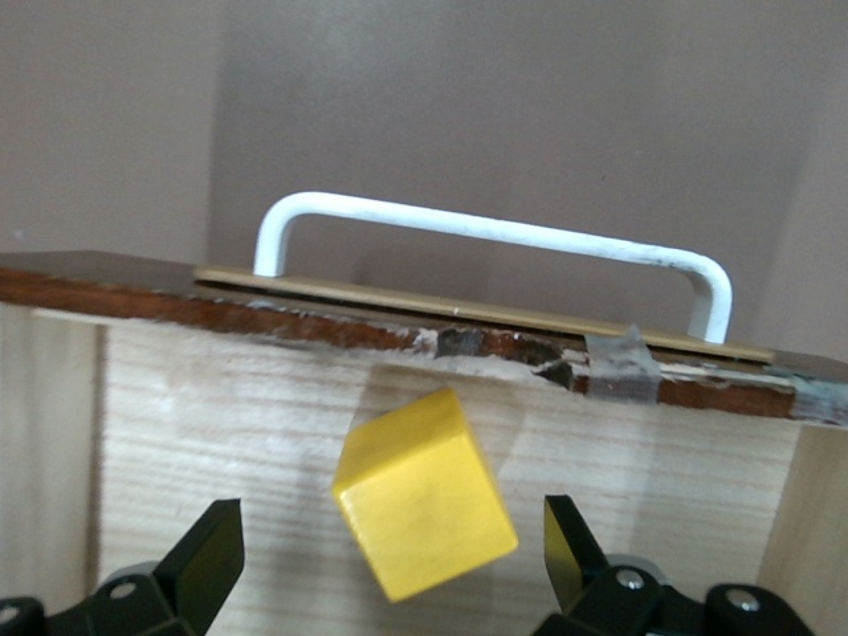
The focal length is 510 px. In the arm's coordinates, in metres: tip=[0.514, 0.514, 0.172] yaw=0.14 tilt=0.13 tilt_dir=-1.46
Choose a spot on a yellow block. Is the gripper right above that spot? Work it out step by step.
Yellow block: at (422, 494)
Where the gripper would land: (393, 502)
Offset right in the image ~ 0.008 m
Offset up in the image ~ 0.003 m
Image right, in the arm's axes = (cos(yaw), sin(yaw)) = (cos(0.14), sin(0.14)) = (0.990, 0.140)
Image up, in the arm's axes = (-sin(yaw), cos(yaw)) = (-0.140, 0.990)
Move = offset right * image right + offset up * image up = 0.008 * (0.990, 0.140) + 0.003 * (-0.140, 0.990) = (0.007, 0.004) m
Goal = tip + move = (0.514, 0.514) + (0.007, 0.004) = (0.521, 0.518) m
Distance to move = sqrt(0.007**2 + 0.004**2) = 0.008 m
Lined up (within 0.02 m)? 0.008 < 0.02, so yes
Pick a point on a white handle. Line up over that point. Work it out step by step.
White handle: at (494, 231)
Where the gripper would land: (393, 502)
Offset right in the image ~ 0.034 m
Offset up in the image ~ 0.085 m
Image right, in the arm's axes = (cos(yaw), sin(yaw)) = (cos(0.14), sin(0.14)) = (0.990, 0.140)
Image up, in the arm's axes = (-sin(yaw), cos(yaw)) = (-0.140, 0.990)
Move = offset right * image right + offset up * image up = 0.034 * (0.990, 0.140) + 0.085 * (-0.140, 0.990) = (0.022, 0.089) m
Goal = tip + move = (0.514, 0.514) + (0.022, 0.089) = (0.536, 0.603) m
Distance to move = sqrt(0.022**2 + 0.089**2) = 0.092 m
Lined up before the move (within 0.02 m)? 0.092 >= 0.02, so no
